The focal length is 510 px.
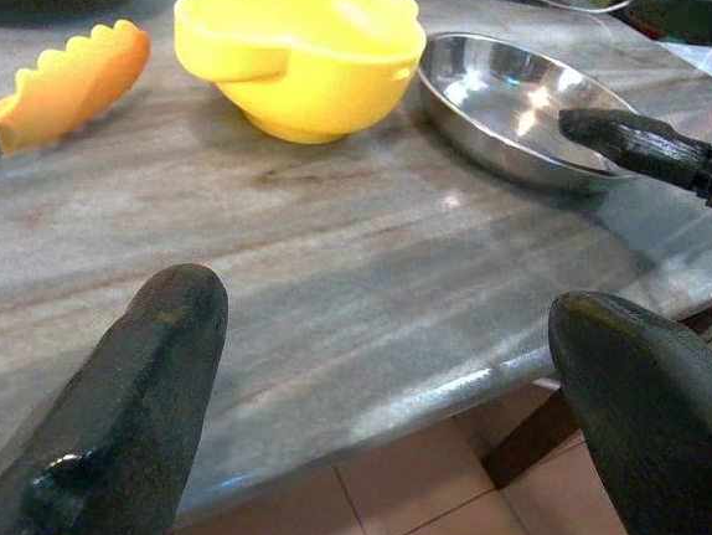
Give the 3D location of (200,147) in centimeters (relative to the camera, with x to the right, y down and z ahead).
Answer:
(-6.7, -5.2, 21.8)

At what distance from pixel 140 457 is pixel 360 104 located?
0.602 feet

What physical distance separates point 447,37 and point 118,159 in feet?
0.660

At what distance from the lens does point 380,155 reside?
0.250 metres

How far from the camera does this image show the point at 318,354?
0.163 meters

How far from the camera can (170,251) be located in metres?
0.175

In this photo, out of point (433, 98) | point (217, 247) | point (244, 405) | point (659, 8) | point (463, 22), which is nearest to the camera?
point (244, 405)

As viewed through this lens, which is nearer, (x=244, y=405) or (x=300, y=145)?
(x=244, y=405)

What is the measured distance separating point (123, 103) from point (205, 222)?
82 mm

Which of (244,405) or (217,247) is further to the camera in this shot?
(217,247)

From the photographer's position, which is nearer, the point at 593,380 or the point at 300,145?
the point at 593,380

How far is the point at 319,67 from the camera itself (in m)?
0.196

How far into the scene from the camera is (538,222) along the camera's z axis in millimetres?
244

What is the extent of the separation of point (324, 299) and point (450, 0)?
1.267 feet

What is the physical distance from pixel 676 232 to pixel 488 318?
0.152 metres

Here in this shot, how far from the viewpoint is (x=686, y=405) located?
67mm

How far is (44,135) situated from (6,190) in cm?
2.4

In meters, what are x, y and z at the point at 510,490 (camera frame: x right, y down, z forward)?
(0.276, 0.399, 0.901)

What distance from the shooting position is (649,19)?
221 mm

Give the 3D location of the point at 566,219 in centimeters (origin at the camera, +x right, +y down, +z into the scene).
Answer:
(10.5, -2.4, 25.3)

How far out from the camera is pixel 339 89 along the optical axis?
0.679ft

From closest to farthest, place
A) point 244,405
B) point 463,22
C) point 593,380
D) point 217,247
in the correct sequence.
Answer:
point 593,380 → point 244,405 → point 217,247 → point 463,22

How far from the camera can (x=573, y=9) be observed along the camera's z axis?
1.779ft
